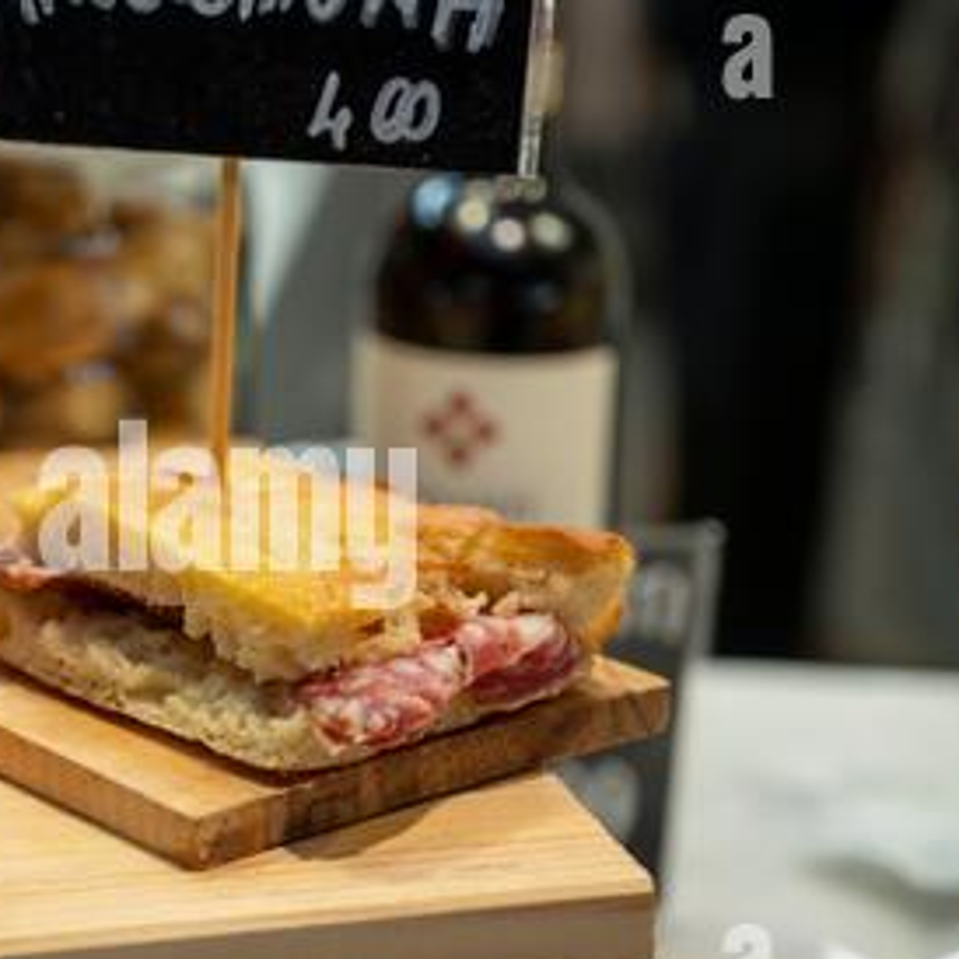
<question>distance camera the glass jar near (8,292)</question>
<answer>The camera is 109.0 centimeters from the glass jar near (8,292).</answer>
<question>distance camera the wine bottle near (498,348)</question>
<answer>The camera is 105.9 centimeters from the wine bottle near (498,348).</answer>
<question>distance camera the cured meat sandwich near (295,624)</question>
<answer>The camera is 77.3 centimeters from the cured meat sandwich near (295,624).</answer>
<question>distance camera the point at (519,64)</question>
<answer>The camera is 81.4 centimeters from the point at (519,64).</answer>
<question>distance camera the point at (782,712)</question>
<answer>The camera is 118.2 centimeters from the point at (782,712).</answer>
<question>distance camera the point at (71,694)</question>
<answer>The camera is 83.6 centimeters from the point at (71,694).</answer>
